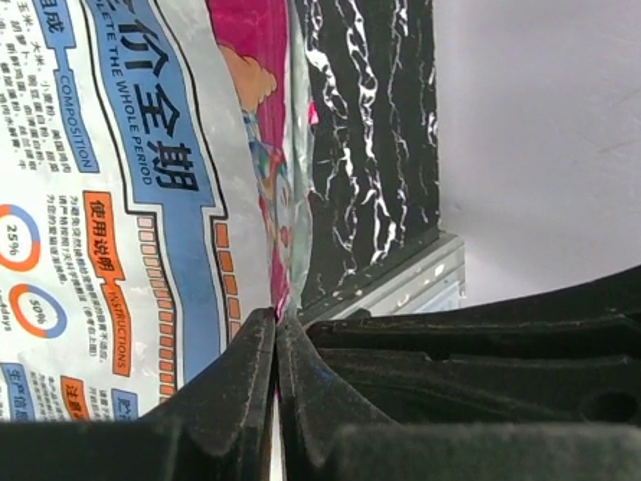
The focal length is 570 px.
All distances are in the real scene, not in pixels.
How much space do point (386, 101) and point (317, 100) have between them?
0.328 feet

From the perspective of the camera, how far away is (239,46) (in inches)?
5.28

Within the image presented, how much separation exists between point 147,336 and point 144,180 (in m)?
0.06

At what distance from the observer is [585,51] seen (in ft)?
1.78

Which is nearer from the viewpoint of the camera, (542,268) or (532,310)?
(532,310)

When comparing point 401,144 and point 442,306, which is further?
point 442,306

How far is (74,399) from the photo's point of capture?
0.717ft

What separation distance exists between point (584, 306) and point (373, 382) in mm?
50

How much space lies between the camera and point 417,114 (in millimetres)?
636

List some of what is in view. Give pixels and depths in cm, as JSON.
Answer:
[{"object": "bag", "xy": [49, 123], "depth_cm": 16.9}]

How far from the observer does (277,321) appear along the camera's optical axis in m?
0.14

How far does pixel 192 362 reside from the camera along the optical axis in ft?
0.64

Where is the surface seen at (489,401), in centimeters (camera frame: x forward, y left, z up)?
(11.6, -3.4, -3.3)

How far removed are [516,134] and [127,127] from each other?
0.54 metres

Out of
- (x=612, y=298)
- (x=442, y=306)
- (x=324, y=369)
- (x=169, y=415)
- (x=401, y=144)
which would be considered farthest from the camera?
(x=442, y=306)

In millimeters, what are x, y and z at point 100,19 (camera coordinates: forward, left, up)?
(147, 59, 59)

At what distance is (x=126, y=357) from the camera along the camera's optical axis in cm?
20.4

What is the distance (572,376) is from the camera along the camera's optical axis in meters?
0.11
